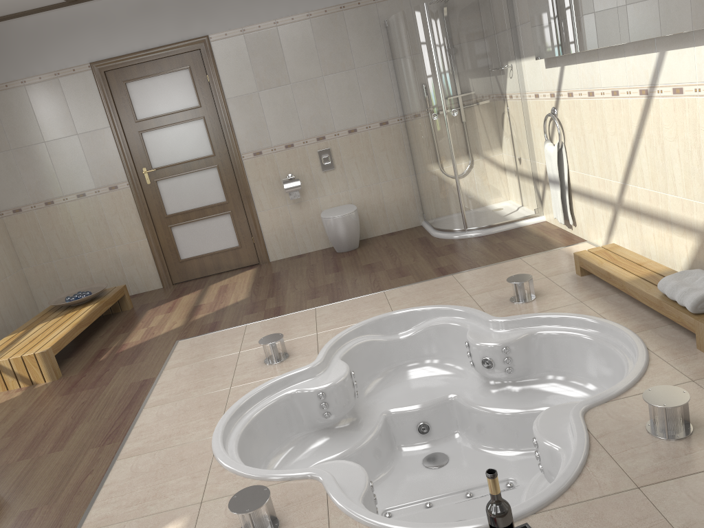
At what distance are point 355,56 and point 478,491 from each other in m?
3.95

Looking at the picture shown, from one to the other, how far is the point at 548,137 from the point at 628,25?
161cm

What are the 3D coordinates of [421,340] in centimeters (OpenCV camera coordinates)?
(43, 48, 380)

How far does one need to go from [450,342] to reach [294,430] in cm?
109

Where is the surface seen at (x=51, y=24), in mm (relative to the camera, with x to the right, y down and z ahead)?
(-2595, -2072, 5272)

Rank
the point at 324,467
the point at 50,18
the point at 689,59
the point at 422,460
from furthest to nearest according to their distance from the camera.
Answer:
the point at 50,18 → the point at 422,460 → the point at 689,59 → the point at 324,467

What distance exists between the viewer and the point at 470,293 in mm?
3904

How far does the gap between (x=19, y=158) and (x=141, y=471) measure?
3976mm

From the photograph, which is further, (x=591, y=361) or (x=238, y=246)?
(x=238, y=246)

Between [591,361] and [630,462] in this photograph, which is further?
[591,361]

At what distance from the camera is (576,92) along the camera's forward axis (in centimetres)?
398

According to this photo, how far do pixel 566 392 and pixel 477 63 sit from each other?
274cm

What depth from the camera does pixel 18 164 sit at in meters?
5.54

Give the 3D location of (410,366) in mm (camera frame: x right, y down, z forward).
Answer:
(370, 647, 3840)

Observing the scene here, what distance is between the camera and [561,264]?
4.03 metres

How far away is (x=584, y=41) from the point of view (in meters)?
3.54

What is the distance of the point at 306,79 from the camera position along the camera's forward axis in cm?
555

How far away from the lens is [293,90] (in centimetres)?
557

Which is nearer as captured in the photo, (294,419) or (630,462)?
(630,462)

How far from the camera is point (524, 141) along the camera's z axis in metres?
4.97

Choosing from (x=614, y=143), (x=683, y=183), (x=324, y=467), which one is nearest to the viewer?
(x=324, y=467)

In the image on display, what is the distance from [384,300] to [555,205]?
1596 millimetres

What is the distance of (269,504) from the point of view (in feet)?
7.08
